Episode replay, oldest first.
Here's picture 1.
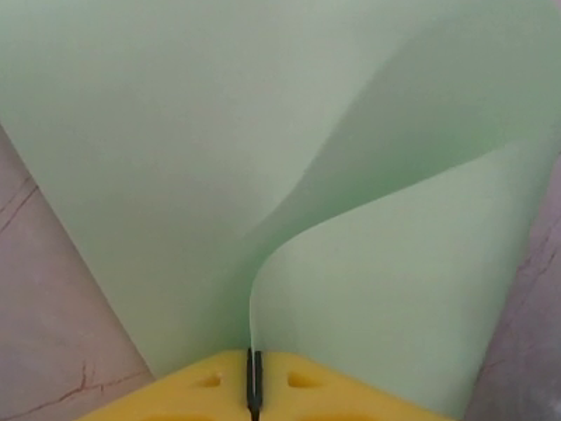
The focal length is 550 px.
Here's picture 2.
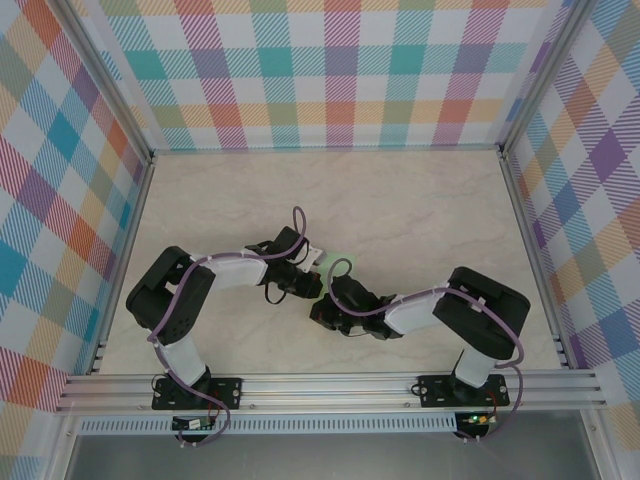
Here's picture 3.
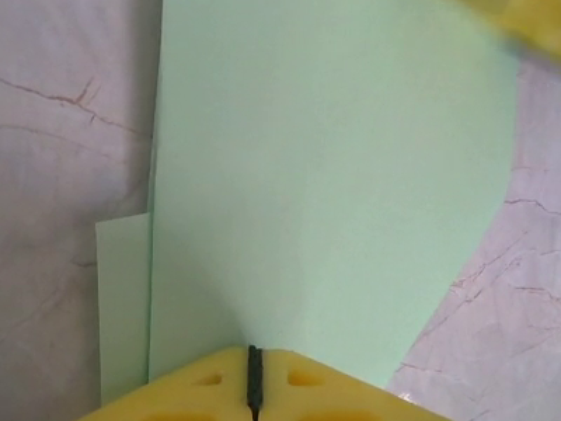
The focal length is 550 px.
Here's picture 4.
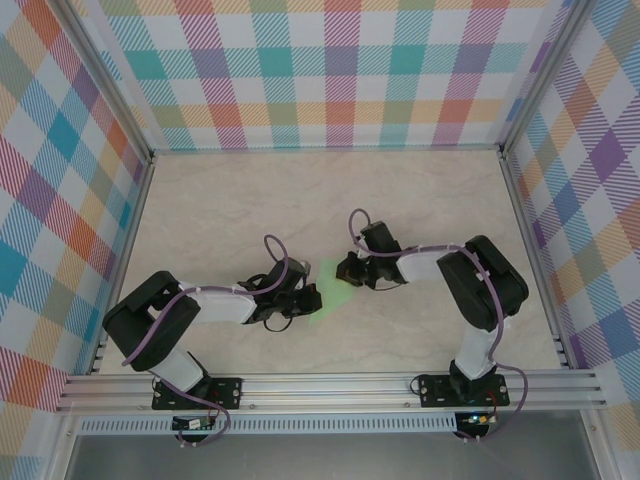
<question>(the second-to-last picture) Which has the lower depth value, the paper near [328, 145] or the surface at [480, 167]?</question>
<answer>The paper near [328, 145]</answer>
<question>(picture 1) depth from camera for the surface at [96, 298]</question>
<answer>8.1 cm</answer>
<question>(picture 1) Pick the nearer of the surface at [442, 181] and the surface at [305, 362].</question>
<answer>The surface at [305, 362]</answer>
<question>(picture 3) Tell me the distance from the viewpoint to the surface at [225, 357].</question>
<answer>8.7 cm</answer>
